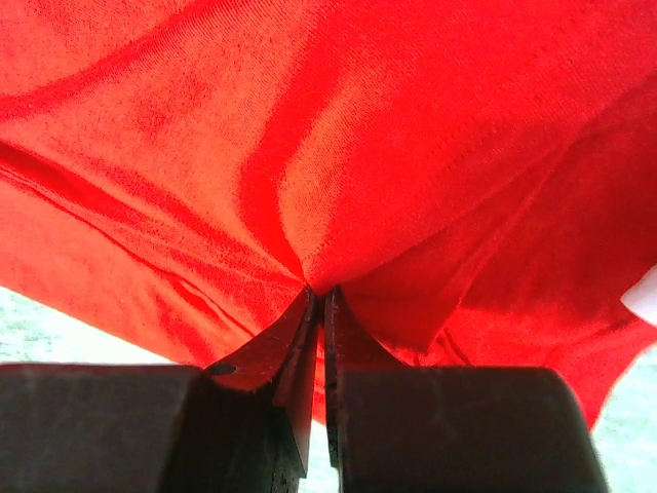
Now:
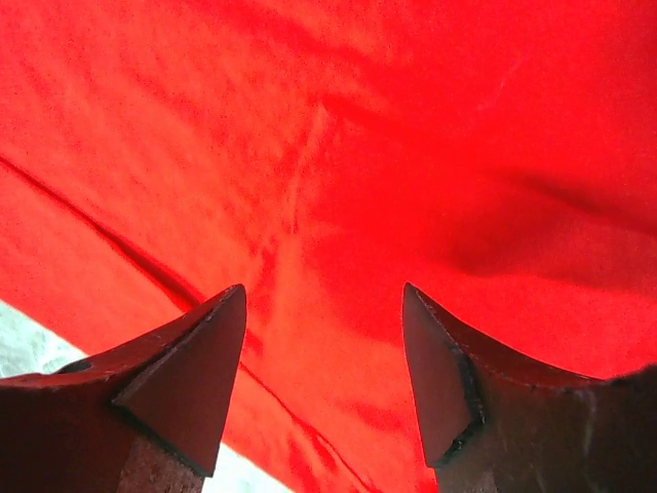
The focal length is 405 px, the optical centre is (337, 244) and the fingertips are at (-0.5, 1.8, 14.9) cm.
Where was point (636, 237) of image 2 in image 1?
out of view
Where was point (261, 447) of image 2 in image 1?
[117, 309]
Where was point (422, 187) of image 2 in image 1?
out of view
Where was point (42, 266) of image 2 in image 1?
out of view
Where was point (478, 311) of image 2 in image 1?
out of view
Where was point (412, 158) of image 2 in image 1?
out of view
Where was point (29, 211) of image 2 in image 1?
out of view
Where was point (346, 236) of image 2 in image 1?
out of view
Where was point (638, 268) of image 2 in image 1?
out of view
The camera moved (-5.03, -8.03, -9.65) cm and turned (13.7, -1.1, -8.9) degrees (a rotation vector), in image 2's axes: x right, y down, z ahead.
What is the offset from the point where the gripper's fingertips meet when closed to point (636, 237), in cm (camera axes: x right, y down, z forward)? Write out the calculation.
In image 1: out of view, so can't triangulate
Estimated depth ~ 14.9 cm
Right of the camera ~ 11.2 cm
Down from the camera ~ -0.3 cm
Offset = (right, down, depth) - fingertips = (11.2, -0.3, 14.9) - (-0.5, 1.8, 14.9) = (11.7, -2.1, 0.0) cm
Between the fingers? no
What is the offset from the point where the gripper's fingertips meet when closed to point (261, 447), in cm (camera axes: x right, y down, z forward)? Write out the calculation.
In image 1: (117, 309)
Lens distortion: small
Corrected for the turn = (117, 309) rotated by (-13.7, 1.1, 8.9) degrees = (99, 375)
Parallax in x = 99 - 261 = -162 px
Pixels from centre = 99 - 337 = -238 px
Depth = (focal length * move right - pixels from centre * move ahead) / parallax = (405 * (-5.03) - (-238) * (-9.65)) / (-162) = (-2037.15 - 2296.7) / (-162) = -4333.85 / (-162) = 26.8 cm
Right of the camera ~ -5.1 cm
Down from the camera ~ 13.6 cm
Offset = (right, down, depth) - fingertips = (-5.1, 13.6, 26.8) - (-0.5, 1.8, 14.9) = (-4.6, 11.8, 11.9) cm
Between the fingers? no
